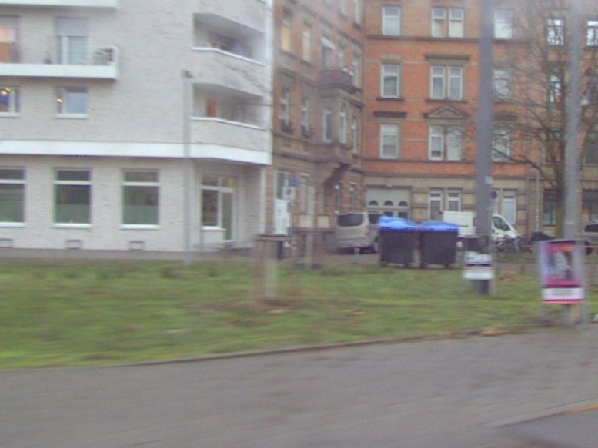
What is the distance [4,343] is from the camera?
8.08m

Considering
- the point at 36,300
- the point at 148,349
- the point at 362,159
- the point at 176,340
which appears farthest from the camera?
the point at 362,159

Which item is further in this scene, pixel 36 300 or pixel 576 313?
pixel 36 300

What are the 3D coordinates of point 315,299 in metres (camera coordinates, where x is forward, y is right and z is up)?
(13.51, 0.29, -1.28)

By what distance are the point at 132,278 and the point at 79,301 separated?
465 cm

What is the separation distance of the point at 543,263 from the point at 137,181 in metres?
23.6

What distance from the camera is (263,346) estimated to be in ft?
26.0

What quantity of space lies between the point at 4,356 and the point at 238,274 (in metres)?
11.4

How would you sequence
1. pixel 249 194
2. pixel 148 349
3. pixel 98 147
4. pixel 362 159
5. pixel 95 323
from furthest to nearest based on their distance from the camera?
pixel 362 159 > pixel 249 194 > pixel 98 147 > pixel 95 323 > pixel 148 349

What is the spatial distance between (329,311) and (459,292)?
504cm

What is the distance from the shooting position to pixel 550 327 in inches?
411

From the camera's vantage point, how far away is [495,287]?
16234 mm

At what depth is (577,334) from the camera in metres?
9.86

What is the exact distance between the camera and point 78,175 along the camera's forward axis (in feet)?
119

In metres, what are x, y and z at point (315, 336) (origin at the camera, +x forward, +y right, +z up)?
(8.57, 0.18, -1.22)

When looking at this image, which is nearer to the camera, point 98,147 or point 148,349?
point 148,349

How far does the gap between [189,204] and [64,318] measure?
22.0 m

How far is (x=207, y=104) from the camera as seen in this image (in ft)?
122

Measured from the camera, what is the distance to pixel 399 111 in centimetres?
4672

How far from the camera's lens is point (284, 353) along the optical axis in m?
7.62

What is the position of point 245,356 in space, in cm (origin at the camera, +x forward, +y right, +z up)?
(747, -52, -125)

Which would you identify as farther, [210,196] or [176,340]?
[210,196]

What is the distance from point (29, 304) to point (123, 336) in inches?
134
